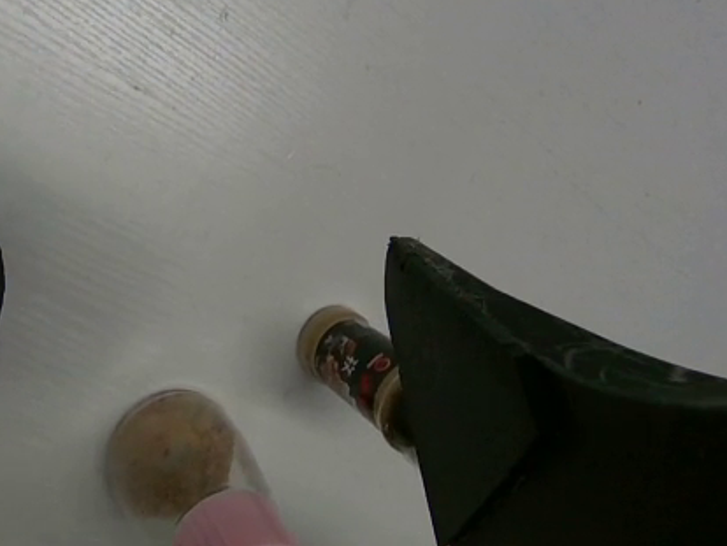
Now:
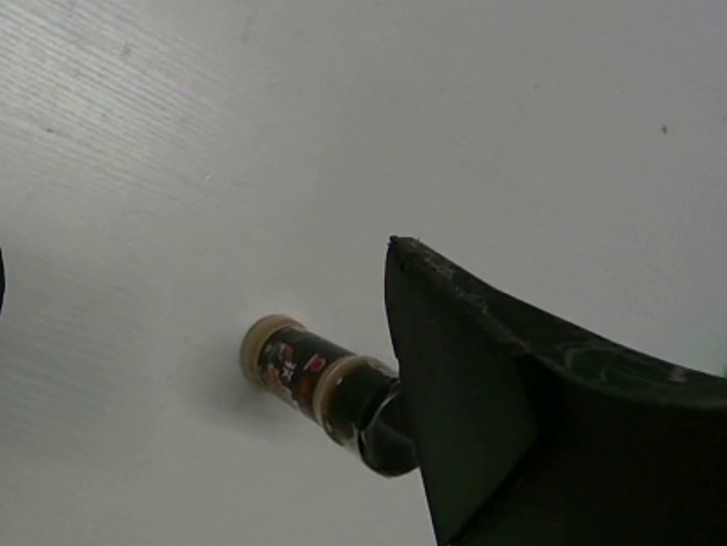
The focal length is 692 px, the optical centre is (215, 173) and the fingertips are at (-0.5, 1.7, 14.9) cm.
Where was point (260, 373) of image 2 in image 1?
[317, 363]
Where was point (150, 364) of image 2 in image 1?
[207, 339]
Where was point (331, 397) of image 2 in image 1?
[393, 400]
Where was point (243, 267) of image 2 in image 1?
[311, 253]
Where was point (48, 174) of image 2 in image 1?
[130, 133]
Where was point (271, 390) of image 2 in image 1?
[327, 383]
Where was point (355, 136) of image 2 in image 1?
[442, 130]
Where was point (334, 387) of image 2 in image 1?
[397, 389]
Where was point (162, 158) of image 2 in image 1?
[245, 130]
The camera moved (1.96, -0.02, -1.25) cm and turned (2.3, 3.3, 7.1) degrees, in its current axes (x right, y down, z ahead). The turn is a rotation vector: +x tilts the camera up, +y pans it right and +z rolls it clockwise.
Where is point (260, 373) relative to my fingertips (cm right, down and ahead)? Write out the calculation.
In image 1: (317, 363)
Lens distortion: small
Corrected for the turn = (317, 363) rotated by (-2.3, -3.3, -7.1) degrees = (302, 380)
Disparity in x = 302 − 260 = 42 px
Pixels from centre = 302 − 215 = 87 px
Depth = (focal length × move right − pixels from centre × move ahead) / disparity = (692 × 1.96 − 87 × (-1.25)) / 42 = (1356.32 − (-108.75)) / 42 = 1465.07 / 42 = 34.9 cm
Right of the camera = (x − centre x) × depth / focal length = (260 − 215) × 34.9 / 692 = 2.3 cm
Down from the camera = (y − centre y) × depth / focal length = (373 − 173) × 34.9 / 692 = 10.1 cm
From the fingertips = (right, down, depth) − fingertips = (2.3, 10.1, 34.9) − (-0.5, 1.7, 14.9) = (2.8, 8.4, 20.0) cm
Between the fingers? no
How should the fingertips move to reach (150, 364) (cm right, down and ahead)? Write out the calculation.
In image 1: (207, 339)
Lens distortion: small
Corrected for the turn = (207, 339) rotated by (-2.3, -3.3, -7.1) degrees = (189, 371)
Disparity in x = 189 − 150 = 39 px
Pixels from centre = 189 − 215 = -26 px
Depth = (focal length × move right − pixels from centre × move ahead) / disparity = (692 × 1.96 − (-26) × (-1.25)) / 39 = (1356.32 − 32.5) / 39 = 1323.82 / 39 = 33.9 cm
Right of the camera = (x − centre x) × depth / focal length = (150 − 215) × 33.9 / 692 = -3.2 cm
Down from the camera = (y − centre y) × depth / focal length = (364 − 173) × 33.9 / 692 = 9.4 cm
From the fingertips = (right, down, depth) − fingertips = (-3.2, 9.4, 33.9) − (-0.5, 1.7, 14.9) = (-2.7, 7.7, 19.0) cm
Between the fingers? no
